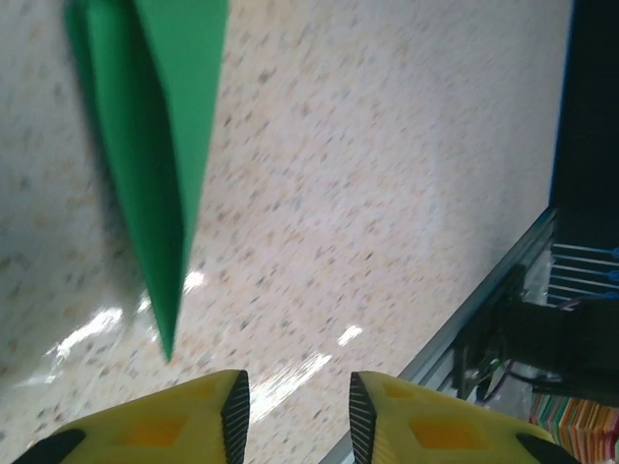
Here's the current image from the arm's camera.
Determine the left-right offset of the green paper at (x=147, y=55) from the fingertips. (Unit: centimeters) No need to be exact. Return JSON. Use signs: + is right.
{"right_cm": -4}
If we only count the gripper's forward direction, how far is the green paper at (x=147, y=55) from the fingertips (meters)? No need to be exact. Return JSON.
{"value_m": 0.04}
